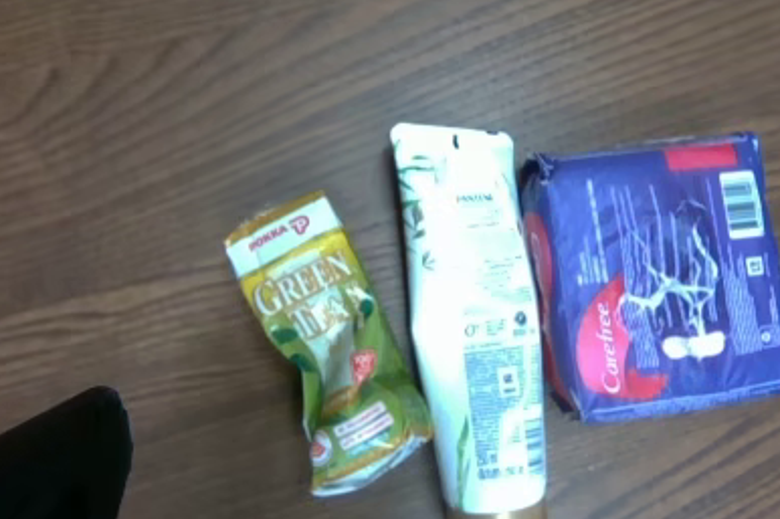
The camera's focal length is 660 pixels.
Does the TCP fall short of the barcode located at (744, 211) after 0.1 m along its heading? Return a boolean. -> true
does the gripper need to shift left to line up with the green packet located at (304, 281)
Return a boolean. -> true
Ignoring left-right and up-down, how far ahead of the fingers along the approach axis is the purple pack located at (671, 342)? No need to be exact. -> 0.17 m
Give me the side offset to the barcode located at (744, 211), measured from the fingertips. No need to be exact. -> 0.14 m right
Would you say the purple pack is left or right of the gripper? -> right
